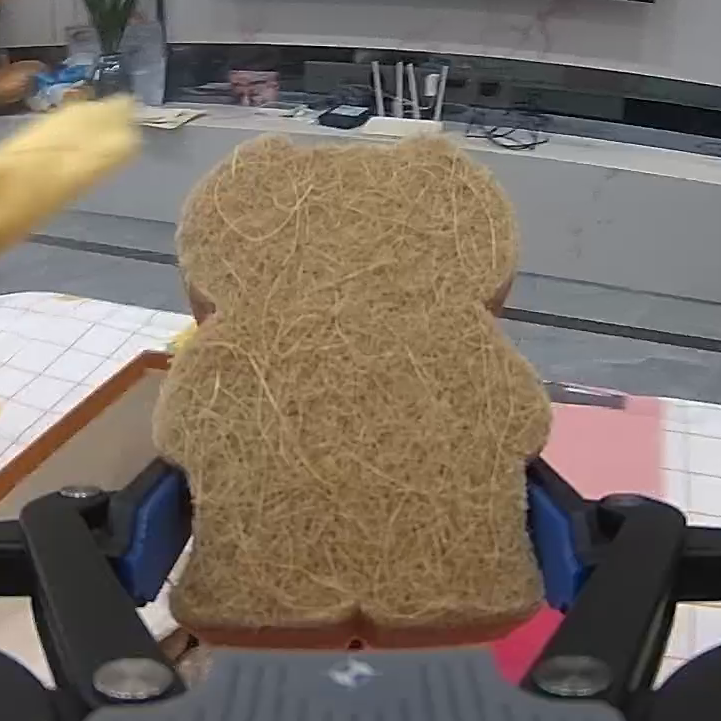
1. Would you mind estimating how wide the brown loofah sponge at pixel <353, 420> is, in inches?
Roughly 2.3 in.
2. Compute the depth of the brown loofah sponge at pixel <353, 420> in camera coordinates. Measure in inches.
Roughly 4.3 in.
